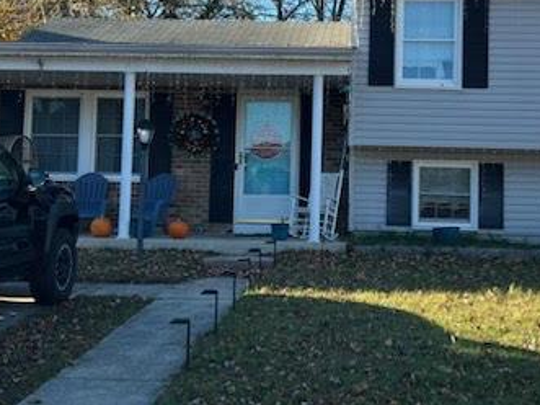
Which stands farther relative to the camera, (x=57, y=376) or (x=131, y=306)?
(x=131, y=306)

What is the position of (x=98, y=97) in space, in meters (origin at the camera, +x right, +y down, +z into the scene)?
(-2.93, -1.82, 15.31)

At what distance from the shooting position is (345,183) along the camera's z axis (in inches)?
584

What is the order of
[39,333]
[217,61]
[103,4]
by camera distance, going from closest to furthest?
[39,333] → [217,61] → [103,4]

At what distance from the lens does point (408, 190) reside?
14194 millimetres

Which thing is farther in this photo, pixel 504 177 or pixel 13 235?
pixel 504 177

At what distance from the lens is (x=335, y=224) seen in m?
14.3

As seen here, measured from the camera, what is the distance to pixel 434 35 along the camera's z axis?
13.8 m

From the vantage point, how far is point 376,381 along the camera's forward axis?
6495 millimetres

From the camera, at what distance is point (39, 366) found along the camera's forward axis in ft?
23.5

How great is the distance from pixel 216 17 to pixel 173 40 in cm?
1597

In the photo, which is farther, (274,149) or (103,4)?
(103,4)

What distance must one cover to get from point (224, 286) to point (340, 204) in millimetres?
4663

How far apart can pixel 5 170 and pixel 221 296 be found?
2.79 m

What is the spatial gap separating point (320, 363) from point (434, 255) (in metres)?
6.09

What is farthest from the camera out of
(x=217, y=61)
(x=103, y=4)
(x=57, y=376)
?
(x=103, y=4)

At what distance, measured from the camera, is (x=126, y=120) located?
44.3 ft

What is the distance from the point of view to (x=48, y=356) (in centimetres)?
747

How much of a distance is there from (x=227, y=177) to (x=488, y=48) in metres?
4.83

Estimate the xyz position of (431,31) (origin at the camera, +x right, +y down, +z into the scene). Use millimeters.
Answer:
(2587, -2726, 13781)

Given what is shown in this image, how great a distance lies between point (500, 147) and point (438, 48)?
1.86m

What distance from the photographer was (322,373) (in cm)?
671

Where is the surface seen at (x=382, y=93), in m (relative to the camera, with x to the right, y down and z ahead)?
(1.77, -1.71, 13.69)
